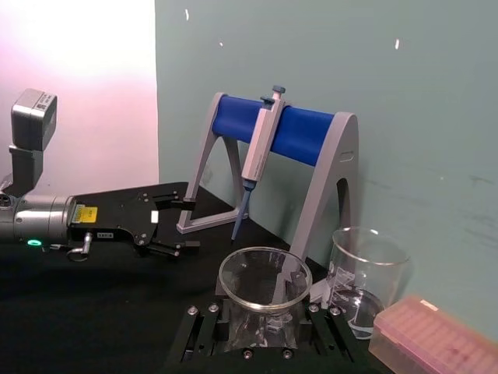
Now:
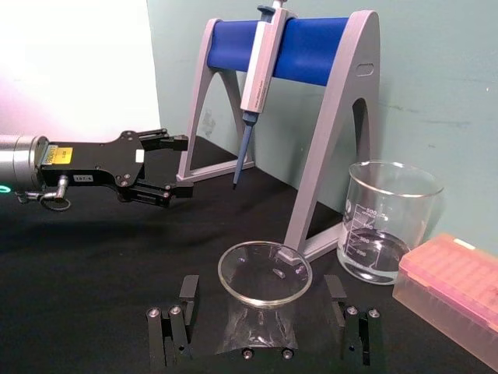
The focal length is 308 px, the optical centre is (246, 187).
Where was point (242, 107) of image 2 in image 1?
[243, 175]
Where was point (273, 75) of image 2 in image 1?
[271, 150]
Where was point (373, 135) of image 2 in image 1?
[353, 205]
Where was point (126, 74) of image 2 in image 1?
[131, 121]
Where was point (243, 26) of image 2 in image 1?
[246, 105]
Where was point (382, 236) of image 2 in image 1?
[361, 293]
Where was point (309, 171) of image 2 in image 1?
[298, 236]
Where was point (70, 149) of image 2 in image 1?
[95, 208]
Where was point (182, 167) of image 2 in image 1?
[183, 217]
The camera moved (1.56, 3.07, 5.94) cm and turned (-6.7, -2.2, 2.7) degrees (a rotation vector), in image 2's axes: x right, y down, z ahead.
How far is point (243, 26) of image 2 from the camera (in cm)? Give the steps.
In image 1: (246, 105)
Lens distortion: small
Corrected for the turn = (246, 105) rotated by (6.7, 2.2, -2.7) degrees = (253, 65)
Disparity in y = 65 - 26 = 39 px
Pixels from centre = 65 - 187 = -122 px
Depth = (focal length · move down - pixels from centre · move ahead) / disparity = (308 · 3.07 - (-122) · 5.94) / 39 = (945.56 - (-724.68)) / 39 = 1670.24 / 39 = 42.8 cm
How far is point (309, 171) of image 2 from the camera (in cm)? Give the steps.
In image 1: (298, 236)
Lens distortion: small
Corrected for the turn = (298, 236) rotated by (6.7, 2.2, -2.7) degrees = (311, 197)
Disparity in y = 197 - 171 = 26 px
Pixels from centre = 197 - 187 = 10 px
Depth = (focal length · move down - pixels from centre · move ahead) / disparity = (308 · 3.07 - 10 · 5.94) / 26 = (945.56 - 59.4) / 26 = 886.16 / 26 = 34.1 cm
